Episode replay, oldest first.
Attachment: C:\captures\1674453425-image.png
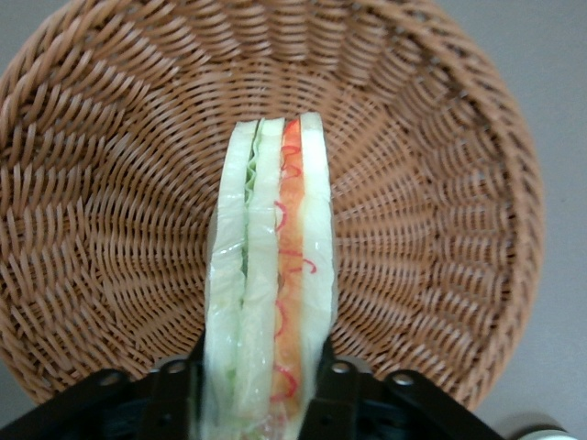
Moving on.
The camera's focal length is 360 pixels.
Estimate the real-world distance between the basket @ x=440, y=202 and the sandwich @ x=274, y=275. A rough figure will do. ~13 centimetres
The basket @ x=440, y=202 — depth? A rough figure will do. Its depth is about 22 centimetres.
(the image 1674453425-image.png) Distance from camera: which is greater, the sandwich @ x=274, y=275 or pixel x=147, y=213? Probably pixel x=147, y=213.
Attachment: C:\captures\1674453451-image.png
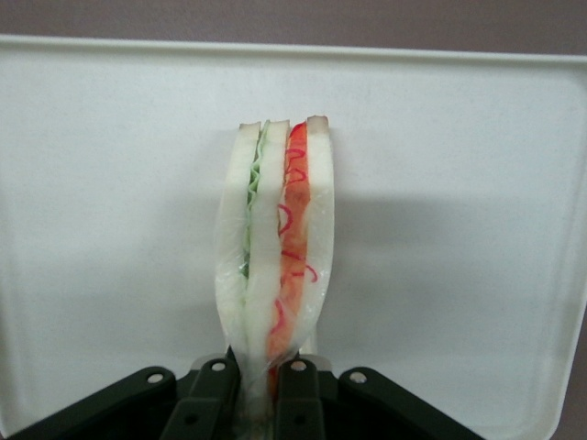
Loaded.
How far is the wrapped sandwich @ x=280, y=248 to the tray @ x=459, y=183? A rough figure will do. About 14 centimetres.
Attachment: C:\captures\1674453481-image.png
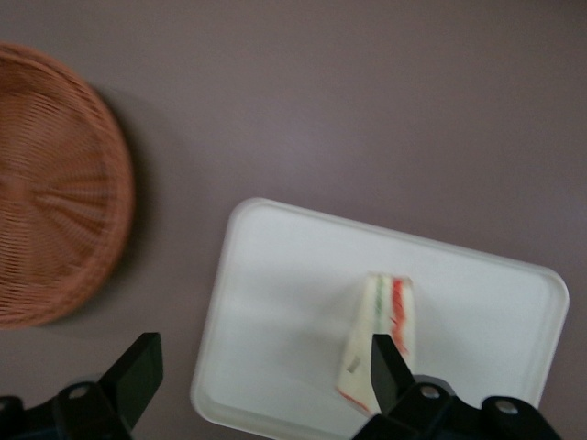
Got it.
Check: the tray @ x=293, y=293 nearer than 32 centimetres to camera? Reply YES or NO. NO
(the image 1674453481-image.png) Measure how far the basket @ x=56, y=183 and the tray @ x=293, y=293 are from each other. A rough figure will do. About 30 centimetres, straight-line.
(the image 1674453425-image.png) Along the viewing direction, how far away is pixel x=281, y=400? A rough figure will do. Close to 12 centimetres.
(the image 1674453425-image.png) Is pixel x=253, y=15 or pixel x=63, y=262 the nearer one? I'd say pixel x=253, y=15.
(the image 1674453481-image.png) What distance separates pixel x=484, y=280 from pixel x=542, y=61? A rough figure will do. About 25 centimetres, straight-line.
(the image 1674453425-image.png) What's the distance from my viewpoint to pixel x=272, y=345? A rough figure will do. 13 centimetres or so.
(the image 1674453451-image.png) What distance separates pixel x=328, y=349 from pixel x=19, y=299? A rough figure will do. Approximately 20 centimetres.
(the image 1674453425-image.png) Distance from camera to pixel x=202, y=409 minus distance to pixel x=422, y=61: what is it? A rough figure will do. That's about -6 centimetres.
